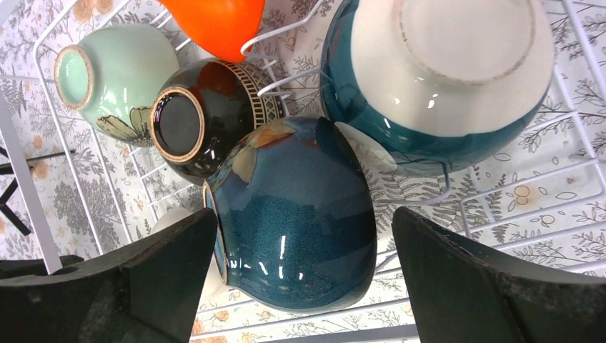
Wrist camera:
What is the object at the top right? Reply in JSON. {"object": "upside-down bowl"}
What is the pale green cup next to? A dark brown cup
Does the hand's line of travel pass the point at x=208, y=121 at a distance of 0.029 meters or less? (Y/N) N
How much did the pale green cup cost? Can't tell from the photo
